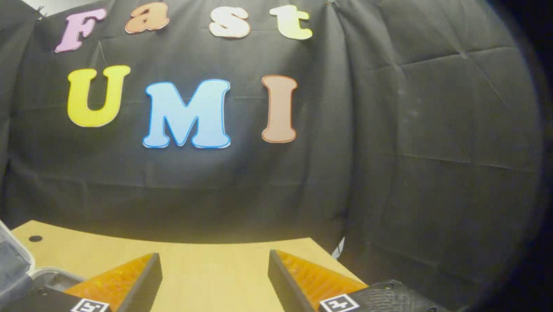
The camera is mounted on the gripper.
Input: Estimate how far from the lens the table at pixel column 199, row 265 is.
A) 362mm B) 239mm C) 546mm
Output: C
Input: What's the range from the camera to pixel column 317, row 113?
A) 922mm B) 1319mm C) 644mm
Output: A
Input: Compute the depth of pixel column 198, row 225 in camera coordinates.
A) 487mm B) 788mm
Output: B
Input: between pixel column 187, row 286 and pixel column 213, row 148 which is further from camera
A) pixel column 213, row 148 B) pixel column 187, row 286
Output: A
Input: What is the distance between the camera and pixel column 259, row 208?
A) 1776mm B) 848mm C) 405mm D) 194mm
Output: B
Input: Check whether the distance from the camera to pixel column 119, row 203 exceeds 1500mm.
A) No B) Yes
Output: A
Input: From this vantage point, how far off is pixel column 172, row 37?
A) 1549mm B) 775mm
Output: B
